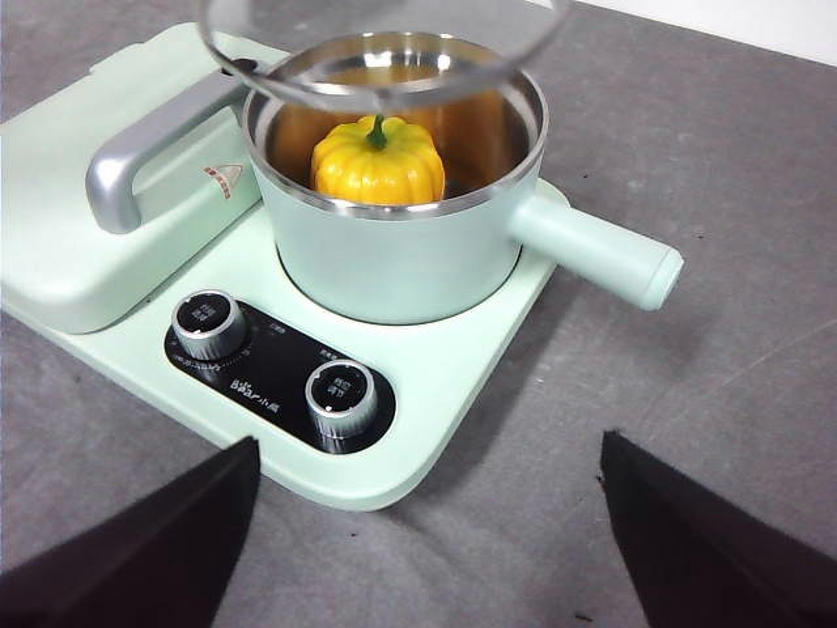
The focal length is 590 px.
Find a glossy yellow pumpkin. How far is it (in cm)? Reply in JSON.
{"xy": [375, 160], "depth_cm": 33.8}
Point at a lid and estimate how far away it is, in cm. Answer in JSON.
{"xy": [368, 55], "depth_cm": 35.5}
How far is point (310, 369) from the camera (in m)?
0.307
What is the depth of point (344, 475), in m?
0.273
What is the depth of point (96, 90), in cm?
41.0
